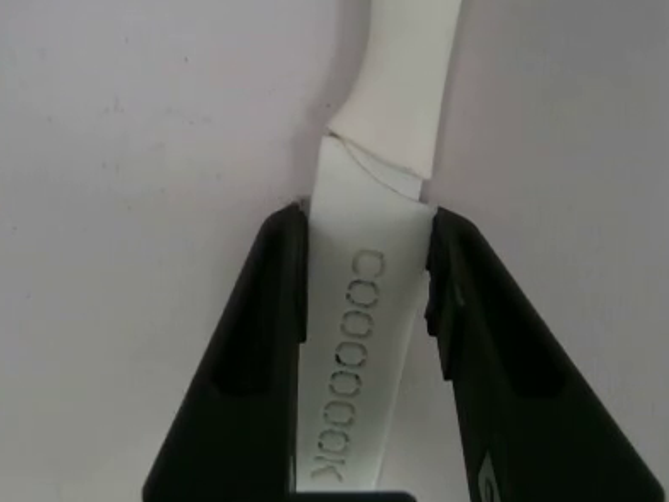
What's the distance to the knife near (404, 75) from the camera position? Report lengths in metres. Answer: Approximately 0.118 m
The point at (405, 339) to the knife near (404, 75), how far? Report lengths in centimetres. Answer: Approximately 6.1 cm
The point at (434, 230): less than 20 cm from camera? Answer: Yes
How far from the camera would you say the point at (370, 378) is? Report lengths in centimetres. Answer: Approximately 13.6 cm
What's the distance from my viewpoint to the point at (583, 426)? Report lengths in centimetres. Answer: Approximately 7.6 cm
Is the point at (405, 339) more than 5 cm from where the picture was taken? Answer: Yes
